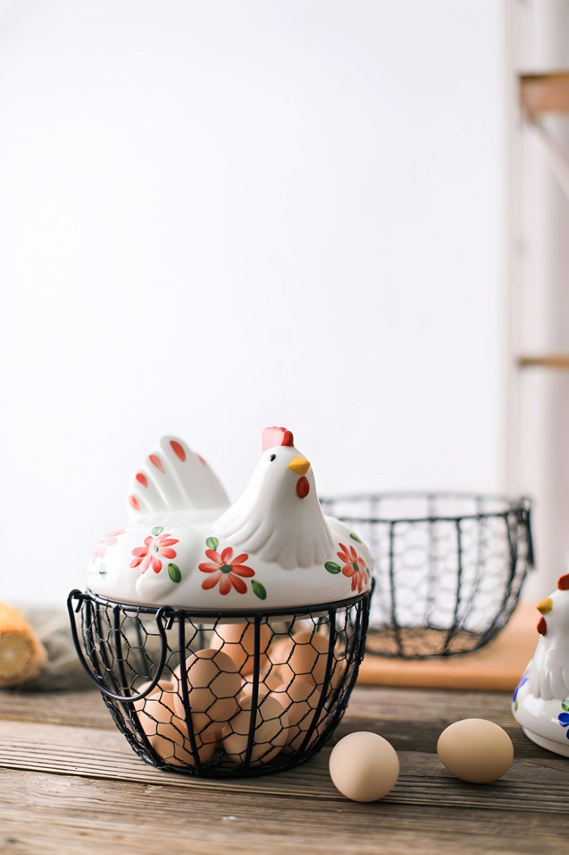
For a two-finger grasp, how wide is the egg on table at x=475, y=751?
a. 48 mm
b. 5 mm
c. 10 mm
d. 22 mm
a.
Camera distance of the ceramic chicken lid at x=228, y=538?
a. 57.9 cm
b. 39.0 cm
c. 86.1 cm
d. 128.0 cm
c.
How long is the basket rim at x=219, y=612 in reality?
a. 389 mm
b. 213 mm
b.
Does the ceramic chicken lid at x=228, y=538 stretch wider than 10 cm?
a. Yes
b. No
a.
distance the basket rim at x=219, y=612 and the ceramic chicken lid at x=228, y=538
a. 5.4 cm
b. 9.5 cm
a.
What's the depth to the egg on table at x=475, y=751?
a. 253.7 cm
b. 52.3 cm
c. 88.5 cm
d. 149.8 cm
c.
